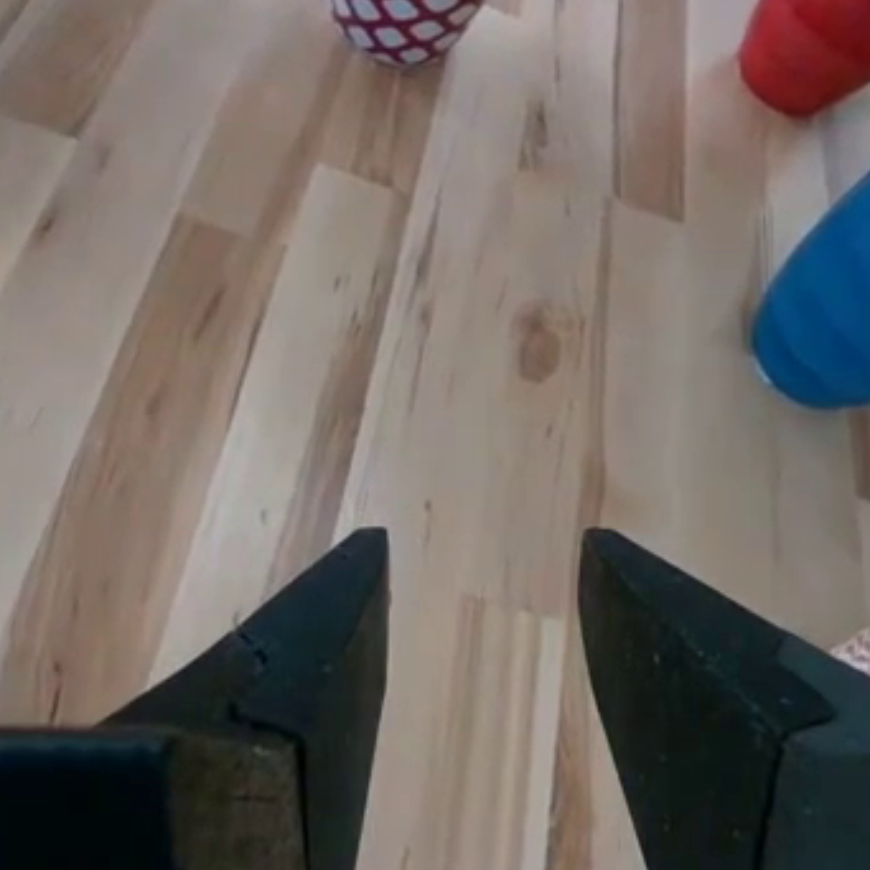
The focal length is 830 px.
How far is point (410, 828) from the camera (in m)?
0.248
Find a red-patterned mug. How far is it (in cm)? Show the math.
Position in the image: (405, 1)
Endpoints: (334, 12), (476, 12)
Span in the image = 476 - 334 = 142 px
Real span ~ 6.5 cm
Distance = focal length * real span / span in the image = 830 * 6.5 / 142 = 38.0 cm
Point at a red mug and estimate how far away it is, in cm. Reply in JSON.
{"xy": [848, 11], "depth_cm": 40.6}
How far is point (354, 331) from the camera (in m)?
0.318
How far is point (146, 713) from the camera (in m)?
0.061
